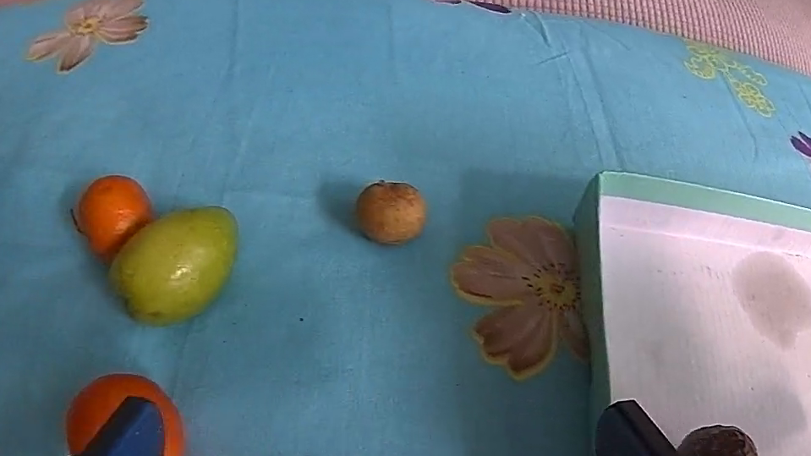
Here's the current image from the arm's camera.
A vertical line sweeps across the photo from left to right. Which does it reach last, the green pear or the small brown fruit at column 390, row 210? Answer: the small brown fruit
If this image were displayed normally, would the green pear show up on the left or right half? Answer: left
